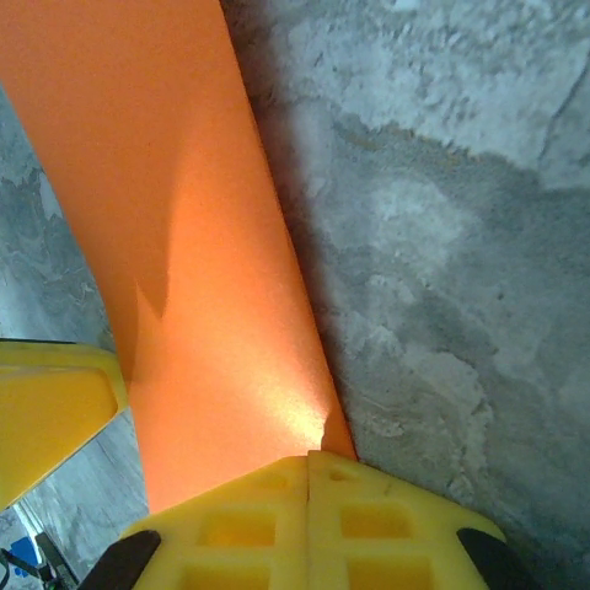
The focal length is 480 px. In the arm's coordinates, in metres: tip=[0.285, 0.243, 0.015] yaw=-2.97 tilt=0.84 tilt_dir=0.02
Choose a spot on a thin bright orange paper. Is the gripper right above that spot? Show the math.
Thin bright orange paper: at (125, 91)
Going straight down, the gripper lands at: (317, 472)
Error right in the image ≈ -0.054 m
Error up in the image ≈ 0.072 m
Image right, in the arm's axes = (cos(yaw), sin(yaw)) = (cos(-2.97), sin(-2.97)) = (-0.985, -0.171)
Image up, in the arm's axes = (-sin(yaw), cos(yaw)) = (0.171, -0.985)
Move = error right × image right + error up × image up = -0.054 × (-0.985, -0.171) + 0.072 × (0.171, -0.985) = (0.066, -0.062) m
Target = tip + move = (0.285, 0.243) + (0.066, -0.062) = (0.351, 0.181) m
Length of the move = √(0.066² + (-0.062)²) = 0.091 m
Lined up (within 0.02 m)? 0.091 ≥ 0.02, so no
